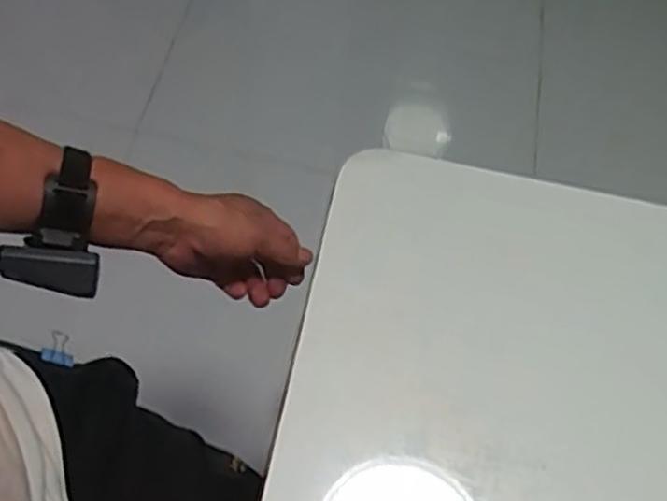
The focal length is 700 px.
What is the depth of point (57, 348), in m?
0.580
